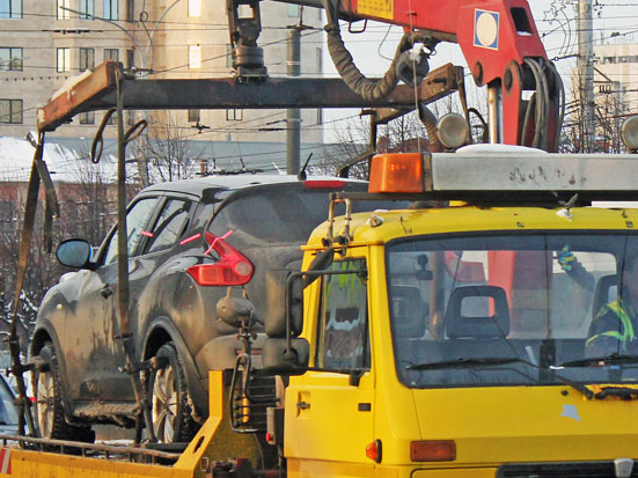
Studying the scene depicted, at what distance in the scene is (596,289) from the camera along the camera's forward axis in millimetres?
7562

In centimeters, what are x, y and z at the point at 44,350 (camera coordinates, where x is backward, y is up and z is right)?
(-1276, -72, -178)

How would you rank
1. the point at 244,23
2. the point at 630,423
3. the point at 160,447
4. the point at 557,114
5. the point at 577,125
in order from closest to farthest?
1. the point at 630,423
2. the point at 160,447
3. the point at 557,114
4. the point at 244,23
5. the point at 577,125

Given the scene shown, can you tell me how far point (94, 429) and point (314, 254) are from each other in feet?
14.5

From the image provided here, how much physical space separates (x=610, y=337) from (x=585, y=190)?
0.79 meters

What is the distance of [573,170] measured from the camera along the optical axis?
8.07 metres

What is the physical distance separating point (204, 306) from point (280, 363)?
219cm

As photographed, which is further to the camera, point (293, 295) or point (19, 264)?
point (19, 264)

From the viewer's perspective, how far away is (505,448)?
23.4ft

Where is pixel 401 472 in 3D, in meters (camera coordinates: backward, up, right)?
(-7.08, -0.85, 0.30)

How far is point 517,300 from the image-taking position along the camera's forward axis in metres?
7.52

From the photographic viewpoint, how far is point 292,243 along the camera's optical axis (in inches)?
395

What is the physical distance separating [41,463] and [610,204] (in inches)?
165

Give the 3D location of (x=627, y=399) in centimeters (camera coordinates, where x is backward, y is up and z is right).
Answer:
(-727, -60, 116)

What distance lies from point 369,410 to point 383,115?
5.50m

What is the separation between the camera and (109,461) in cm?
1012

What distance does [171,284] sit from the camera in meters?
10.4

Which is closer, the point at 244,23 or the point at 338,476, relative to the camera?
the point at 338,476

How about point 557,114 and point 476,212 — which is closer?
point 476,212

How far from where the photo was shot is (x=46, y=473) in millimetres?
11251

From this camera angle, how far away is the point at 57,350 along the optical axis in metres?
12.5

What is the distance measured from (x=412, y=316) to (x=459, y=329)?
19cm

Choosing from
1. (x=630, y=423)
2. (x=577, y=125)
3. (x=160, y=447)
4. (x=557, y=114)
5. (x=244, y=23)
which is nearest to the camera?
(x=630, y=423)
